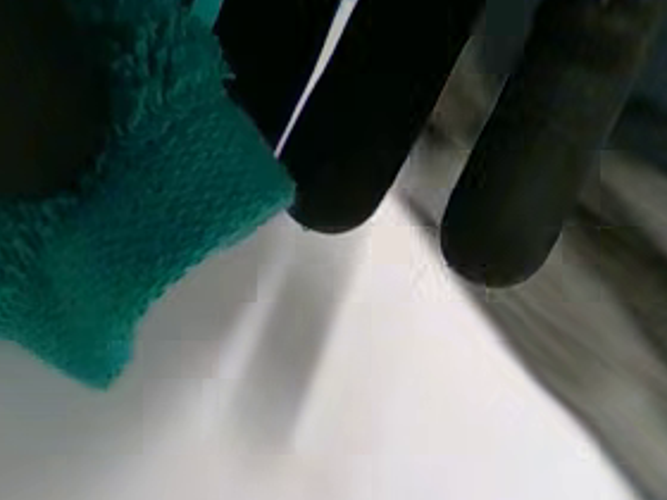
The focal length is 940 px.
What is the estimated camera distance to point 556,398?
23.5cm

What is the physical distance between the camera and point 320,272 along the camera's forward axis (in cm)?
19.2

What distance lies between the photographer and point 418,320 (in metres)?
0.21

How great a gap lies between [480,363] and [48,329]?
0.12 meters

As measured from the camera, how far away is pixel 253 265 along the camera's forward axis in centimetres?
17.6

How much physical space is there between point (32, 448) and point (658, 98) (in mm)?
148

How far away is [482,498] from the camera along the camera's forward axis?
19.9cm

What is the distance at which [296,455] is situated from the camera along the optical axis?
0.17 meters

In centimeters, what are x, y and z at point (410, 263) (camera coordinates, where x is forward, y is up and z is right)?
(21.5, -0.3, 1.7)

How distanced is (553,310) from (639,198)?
33 mm

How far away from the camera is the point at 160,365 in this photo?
5.84 inches

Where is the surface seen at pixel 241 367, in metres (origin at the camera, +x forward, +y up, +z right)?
(0.165, -0.021, -0.016)

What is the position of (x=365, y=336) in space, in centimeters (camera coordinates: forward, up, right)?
(19.4, -1.8, 0.6)

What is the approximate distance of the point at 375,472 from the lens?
0.18 meters

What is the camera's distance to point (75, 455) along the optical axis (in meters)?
0.13
